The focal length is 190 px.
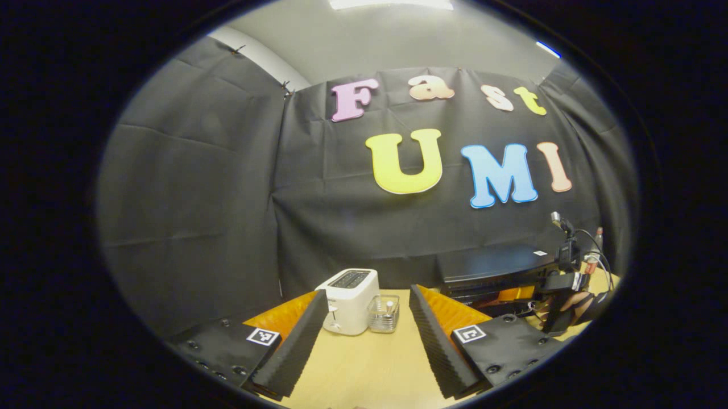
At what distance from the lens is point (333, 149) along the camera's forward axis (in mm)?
874

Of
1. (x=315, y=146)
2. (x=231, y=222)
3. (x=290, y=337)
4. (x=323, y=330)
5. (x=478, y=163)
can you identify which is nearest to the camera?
(x=290, y=337)

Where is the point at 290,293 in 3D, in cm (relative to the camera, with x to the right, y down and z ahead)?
(-40.7, 53.4, 84.2)

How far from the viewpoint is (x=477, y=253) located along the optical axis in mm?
487

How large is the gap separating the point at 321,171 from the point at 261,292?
727 mm

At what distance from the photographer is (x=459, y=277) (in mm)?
358

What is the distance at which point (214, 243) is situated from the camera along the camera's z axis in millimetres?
506

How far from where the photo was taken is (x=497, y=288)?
0.32m

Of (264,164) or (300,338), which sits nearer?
(300,338)

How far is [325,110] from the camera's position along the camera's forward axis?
93.7 centimetres

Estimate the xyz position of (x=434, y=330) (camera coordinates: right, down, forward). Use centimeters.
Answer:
(3.7, 7.4, 7.0)

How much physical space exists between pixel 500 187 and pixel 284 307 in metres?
0.89

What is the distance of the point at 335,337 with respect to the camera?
40.5cm

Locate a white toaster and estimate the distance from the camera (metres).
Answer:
(347, 300), 0.399 metres

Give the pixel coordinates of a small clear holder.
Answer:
(383, 313)

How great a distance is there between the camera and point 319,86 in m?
0.98

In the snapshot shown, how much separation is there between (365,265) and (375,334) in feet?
1.29

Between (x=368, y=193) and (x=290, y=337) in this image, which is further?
(x=368, y=193)

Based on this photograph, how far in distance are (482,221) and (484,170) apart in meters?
0.26
